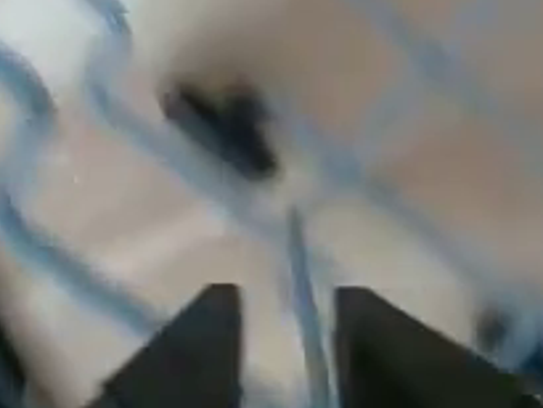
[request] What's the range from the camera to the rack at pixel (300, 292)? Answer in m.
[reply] Depth: 0.302 meters.
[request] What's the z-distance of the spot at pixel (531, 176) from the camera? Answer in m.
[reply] It's roughly 0.291 meters from the lens.
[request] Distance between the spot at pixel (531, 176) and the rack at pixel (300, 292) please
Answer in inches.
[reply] They're about 3.4 inches apart.
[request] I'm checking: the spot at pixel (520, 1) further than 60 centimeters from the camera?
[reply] nope
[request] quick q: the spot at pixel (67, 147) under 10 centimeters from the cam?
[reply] nope
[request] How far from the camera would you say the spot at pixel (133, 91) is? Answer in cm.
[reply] The camera is 27.6 centimeters from the spot at pixel (133, 91).
